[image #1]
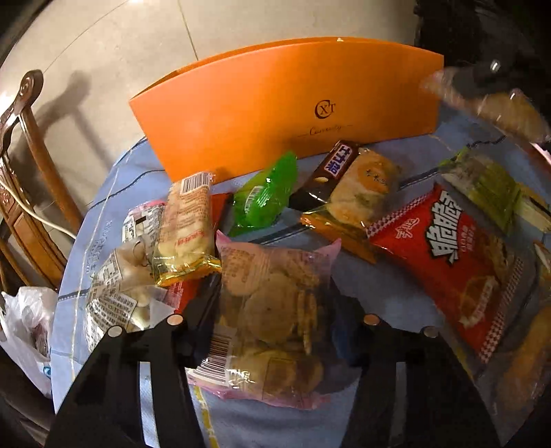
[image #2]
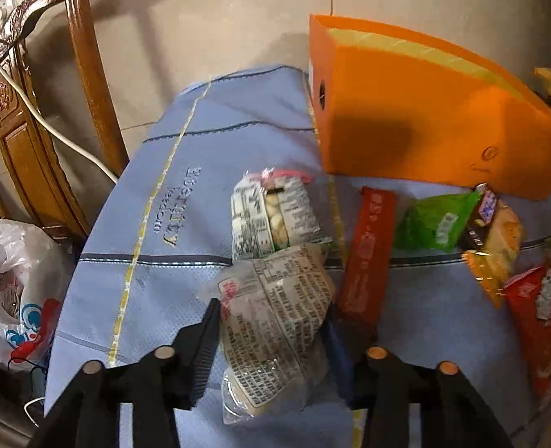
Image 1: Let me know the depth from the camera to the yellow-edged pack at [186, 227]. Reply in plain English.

The camera is separated from the yellow-edged pack at [186, 227] by 13.7 centimetres.

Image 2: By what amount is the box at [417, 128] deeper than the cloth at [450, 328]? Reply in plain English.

The box at [417, 128] is farther from the camera than the cloth at [450, 328] by 3.2 centimetres.

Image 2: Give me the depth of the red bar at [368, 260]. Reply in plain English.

Along the camera's viewing axis, the red bar at [368, 260] is 15.9 centimetres out.

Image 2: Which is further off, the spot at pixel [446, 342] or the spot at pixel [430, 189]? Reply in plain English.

Of the spot at pixel [446, 342] and the spot at pixel [430, 189], the one farther from the camera is the spot at pixel [430, 189].

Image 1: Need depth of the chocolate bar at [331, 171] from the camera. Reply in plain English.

Relative to the camera, the chocolate bar at [331, 171] sits at a depth of 17.1 centimetres.

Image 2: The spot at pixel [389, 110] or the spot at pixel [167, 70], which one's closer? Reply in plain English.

For the spot at pixel [167, 70] versus the spot at pixel [389, 110], closer to the camera is the spot at pixel [389, 110].

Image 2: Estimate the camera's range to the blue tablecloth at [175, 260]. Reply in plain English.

In camera coordinates, the blue tablecloth at [175, 260] has a depth of 17.2 centimetres.

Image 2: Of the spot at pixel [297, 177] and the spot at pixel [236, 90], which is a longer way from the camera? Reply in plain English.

Out of the spot at pixel [297, 177] and the spot at pixel [236, 90], the one further from the camera is the spot at pixel [236, 90].

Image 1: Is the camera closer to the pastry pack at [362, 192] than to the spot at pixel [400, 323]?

no

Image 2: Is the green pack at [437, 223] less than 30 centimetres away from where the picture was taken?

yes

